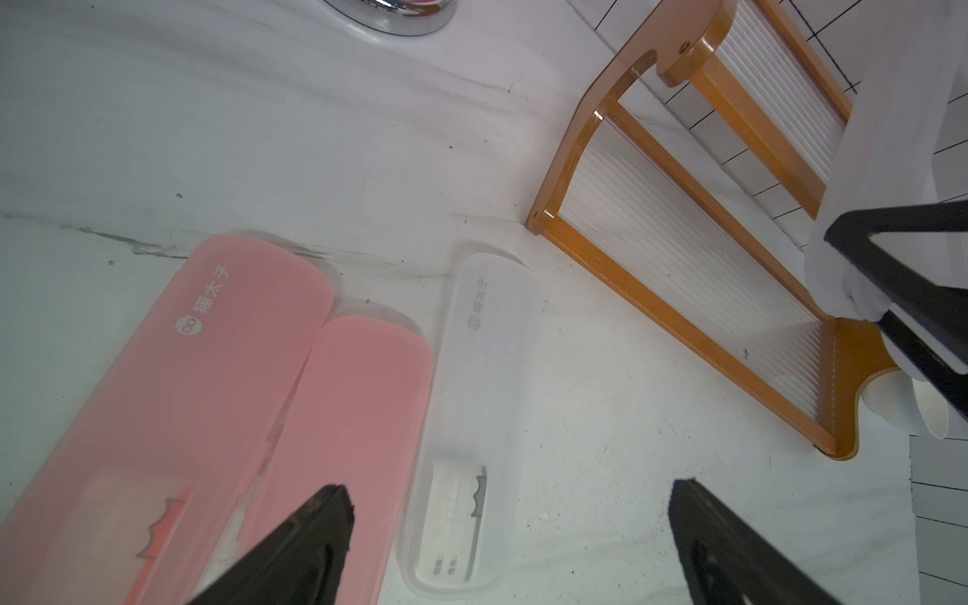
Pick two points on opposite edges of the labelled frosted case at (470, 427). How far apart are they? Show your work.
Real span ≈ 7.6 cm
Opposite edges: (426, 418), (523, 439)
Span in the image = √((523 − 426)² + (439 − 418)²) = 99 px
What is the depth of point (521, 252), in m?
0.297
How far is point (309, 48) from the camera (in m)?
0.247
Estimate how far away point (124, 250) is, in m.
0.181
